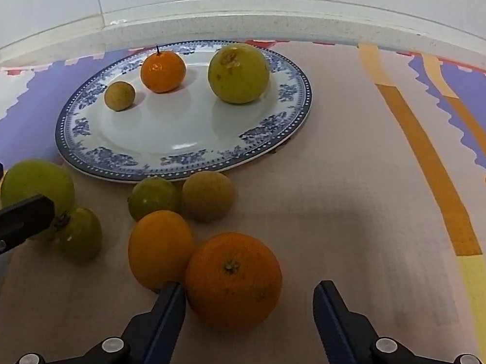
**Question:** Is the width of the tangerine at column 233, row 274 larger than 5cm?
**Answer:** nope

**Question:** Considering only the vertical axis of the image, is the tangerine at column 233, row 274 down or up from the blue-and-white plate at column 184, row 131?
**Answer:** down

**Question:** If the yellowish fruit at column 208, row 193 marks the destination, how far should the tangerine at column 233, row 274 travel left/right, up/down and forward/back as the camera sees it? Give it in centimetres.
**Answer:** 1.5cm left; 3.3cm up; 4.4cm forward

**Question:** Would you say the yellowish fruit at column 208, row 193 is narrower than 6.4cm?
**Answer:** yep

